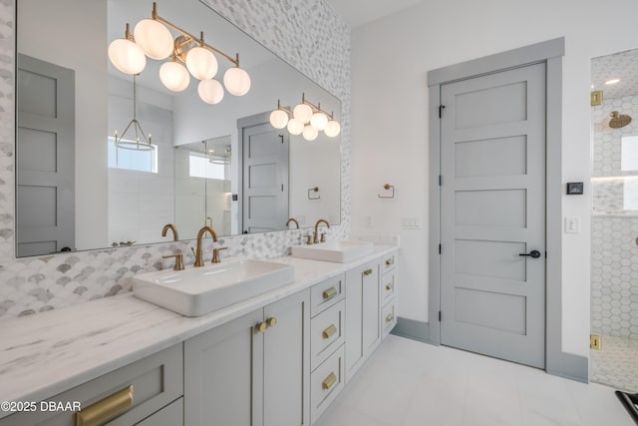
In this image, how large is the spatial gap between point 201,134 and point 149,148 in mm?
321

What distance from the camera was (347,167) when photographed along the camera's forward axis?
2.88 meters

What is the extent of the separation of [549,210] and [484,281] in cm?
73

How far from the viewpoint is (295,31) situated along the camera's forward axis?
2.14m

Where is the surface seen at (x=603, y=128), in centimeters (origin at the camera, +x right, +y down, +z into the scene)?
(247, -73, 234)

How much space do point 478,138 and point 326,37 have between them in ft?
5.40

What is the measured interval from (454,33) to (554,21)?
698 millimetres

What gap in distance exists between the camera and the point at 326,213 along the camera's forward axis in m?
2.54

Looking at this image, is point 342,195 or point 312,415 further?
point 342,195

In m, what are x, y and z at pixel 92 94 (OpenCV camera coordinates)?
(-0.90, -0.47, 1.07)

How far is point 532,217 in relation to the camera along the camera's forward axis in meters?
2.10

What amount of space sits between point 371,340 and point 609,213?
95.9 inches

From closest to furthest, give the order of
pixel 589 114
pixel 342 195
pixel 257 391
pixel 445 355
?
pixel 257 391
pixel 589 114
pixel 445 355
pixel 342 195

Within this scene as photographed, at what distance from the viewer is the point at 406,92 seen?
8.56ft

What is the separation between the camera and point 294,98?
7.17 ft

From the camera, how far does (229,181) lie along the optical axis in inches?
66.2

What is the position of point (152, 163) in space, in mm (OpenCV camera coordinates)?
(-794, -237, 1283)

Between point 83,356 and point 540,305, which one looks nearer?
point 83,356

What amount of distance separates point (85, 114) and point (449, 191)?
98.0 inches

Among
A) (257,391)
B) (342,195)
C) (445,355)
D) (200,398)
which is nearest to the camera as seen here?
(200,398)

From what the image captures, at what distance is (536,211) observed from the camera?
208 centimetres

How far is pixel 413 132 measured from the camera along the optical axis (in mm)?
2574

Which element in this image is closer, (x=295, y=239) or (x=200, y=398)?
(x=200, y=398)
